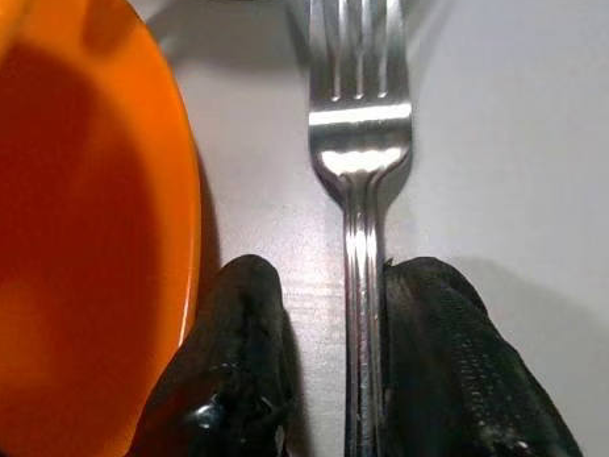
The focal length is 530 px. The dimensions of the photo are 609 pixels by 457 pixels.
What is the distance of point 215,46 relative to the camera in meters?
0.142

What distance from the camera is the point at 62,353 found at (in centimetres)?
10.3

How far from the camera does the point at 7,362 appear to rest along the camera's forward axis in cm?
10.4

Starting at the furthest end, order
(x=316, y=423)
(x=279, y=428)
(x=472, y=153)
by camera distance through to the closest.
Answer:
(x=472, y=153), (x=316, y=423), (x=279, y=428)

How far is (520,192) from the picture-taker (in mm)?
114

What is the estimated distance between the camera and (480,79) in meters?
0.126

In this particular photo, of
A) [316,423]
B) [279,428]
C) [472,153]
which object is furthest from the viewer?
[472,153]

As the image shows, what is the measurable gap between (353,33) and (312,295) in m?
0.069

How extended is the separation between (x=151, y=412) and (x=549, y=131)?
10.1 cm

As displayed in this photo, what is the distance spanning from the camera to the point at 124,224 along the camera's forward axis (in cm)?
11.1

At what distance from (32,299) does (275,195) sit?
5.6cm

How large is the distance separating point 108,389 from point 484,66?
0.108 metres

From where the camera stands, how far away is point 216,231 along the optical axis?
0.117 meters

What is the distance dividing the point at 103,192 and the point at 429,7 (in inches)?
3.63

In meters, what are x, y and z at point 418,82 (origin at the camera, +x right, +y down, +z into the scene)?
(0.027, -0.034, 0.127)

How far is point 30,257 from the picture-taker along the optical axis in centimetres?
11.4

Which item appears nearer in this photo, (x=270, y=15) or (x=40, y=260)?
(x=40, y=260)

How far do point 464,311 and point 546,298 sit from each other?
36 millimetres

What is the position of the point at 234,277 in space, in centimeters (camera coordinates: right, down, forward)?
(-1.2, 0.8, 8.9)

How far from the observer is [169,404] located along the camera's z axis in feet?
0.206

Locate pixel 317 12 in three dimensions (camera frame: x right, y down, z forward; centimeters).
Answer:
(0.3, -5.4, 13.5)

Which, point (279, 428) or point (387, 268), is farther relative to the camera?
point (387, 268)

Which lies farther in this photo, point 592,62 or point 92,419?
point 592,62
